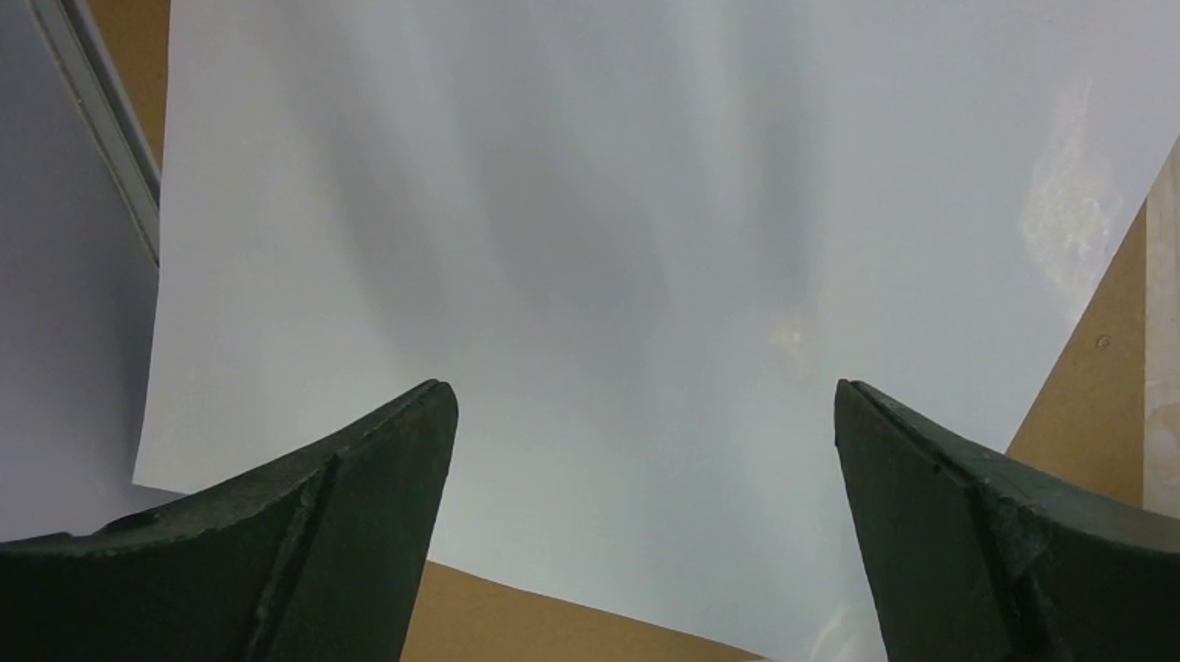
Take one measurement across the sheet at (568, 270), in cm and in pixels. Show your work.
Physical size ≈ 30.8 cm
Edges: (162, 239), (1079, 311)
Size in the image = √((1079 - 162)² + (311 - 239)²) = 920 px
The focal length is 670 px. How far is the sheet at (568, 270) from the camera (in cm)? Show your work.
Depth = focal length × physical size / size in the image = 670 × 30.8 / 920 = 22.4 cm
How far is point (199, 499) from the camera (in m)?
0.084
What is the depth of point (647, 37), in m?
0.198
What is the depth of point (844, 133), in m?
0.202
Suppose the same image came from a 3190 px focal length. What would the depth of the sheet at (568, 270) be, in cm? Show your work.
Depth = focal length × physical size / size in the image = 3190 × 30.8 / 920 = 106.8 cm
